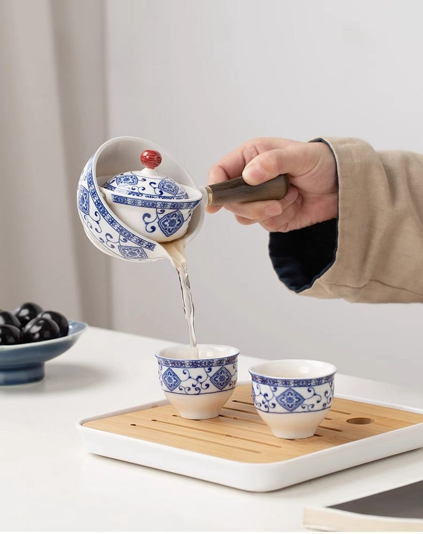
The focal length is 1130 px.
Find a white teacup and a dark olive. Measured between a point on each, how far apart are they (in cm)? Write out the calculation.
White teacup: pixel (293, 395), depth ≈ 80.8 cm
Dark olive: pixel (40, 330), depth ≈ 104.2 cm
Gap across the image ≈ 21.8 cm
Depth gap = 104.2 - 80.8 = 23.4 cm
Total distance = sqrt(gap across the image^2 + depth gap^2) = sqrt(21.8^2 + 23.4^2) = 32.0 cm
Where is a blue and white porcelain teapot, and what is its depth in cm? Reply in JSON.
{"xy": [137, 200], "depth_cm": 85.6}
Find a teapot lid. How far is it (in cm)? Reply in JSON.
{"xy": [146, 181], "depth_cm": 86.8}
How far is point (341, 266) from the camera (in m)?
1.069
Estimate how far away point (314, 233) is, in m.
1.161
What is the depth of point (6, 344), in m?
1.024
